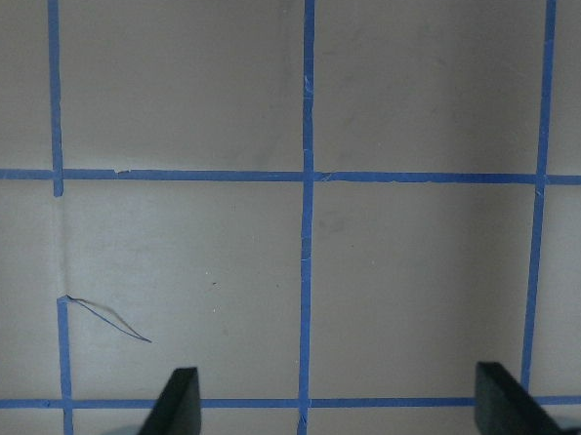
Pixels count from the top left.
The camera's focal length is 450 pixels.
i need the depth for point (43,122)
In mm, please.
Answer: 445
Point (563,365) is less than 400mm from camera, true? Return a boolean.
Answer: False
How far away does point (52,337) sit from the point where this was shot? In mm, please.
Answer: 474
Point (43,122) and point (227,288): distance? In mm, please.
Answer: 242
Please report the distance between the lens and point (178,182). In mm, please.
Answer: 455
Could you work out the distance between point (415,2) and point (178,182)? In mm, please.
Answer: 292
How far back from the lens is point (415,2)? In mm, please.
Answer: 436
